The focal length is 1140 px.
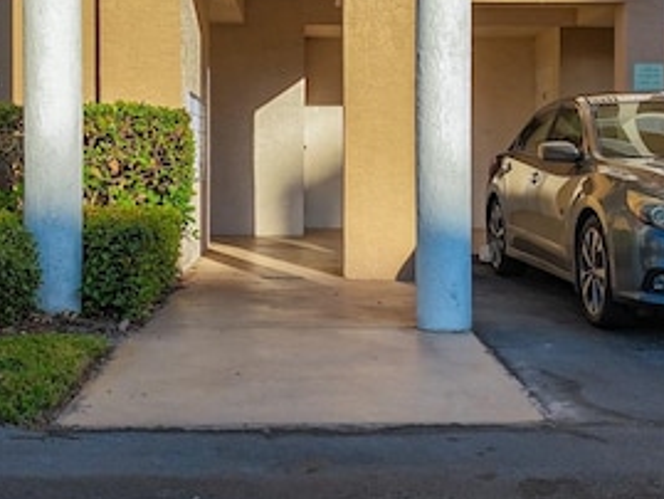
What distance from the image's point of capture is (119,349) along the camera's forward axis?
6709 millimetres

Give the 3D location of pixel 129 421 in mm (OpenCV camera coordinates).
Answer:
(-916, 771, 5237)

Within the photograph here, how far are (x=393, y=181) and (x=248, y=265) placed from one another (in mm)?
1758

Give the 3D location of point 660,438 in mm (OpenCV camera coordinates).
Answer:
(1437, 821, 5055)

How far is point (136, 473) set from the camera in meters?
4.55

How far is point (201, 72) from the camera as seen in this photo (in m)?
11.2

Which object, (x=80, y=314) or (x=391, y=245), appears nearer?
(x=80, y=314)

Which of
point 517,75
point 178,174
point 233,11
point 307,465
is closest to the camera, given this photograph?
point 307,465

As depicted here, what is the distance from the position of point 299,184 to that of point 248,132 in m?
0.86

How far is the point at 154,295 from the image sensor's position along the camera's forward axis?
7801mm

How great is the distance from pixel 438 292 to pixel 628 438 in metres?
2.32

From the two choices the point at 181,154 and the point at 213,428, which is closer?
the point at 213,428

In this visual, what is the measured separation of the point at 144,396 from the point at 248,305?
2.77 metres

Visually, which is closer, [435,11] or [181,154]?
[435,11]

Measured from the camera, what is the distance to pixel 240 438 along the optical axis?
5018mm

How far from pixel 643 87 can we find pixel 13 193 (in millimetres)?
6185

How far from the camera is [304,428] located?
5164mm

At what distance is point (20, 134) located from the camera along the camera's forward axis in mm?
9142

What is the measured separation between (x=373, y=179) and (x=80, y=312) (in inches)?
129

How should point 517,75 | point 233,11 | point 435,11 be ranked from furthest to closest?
point 517,75 > point 233,11 > point 435,11

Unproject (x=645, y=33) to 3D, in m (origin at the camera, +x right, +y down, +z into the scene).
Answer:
(3.16, -2.18, 11.34)

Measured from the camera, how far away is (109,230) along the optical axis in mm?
7359

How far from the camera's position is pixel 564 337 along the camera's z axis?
7236mm
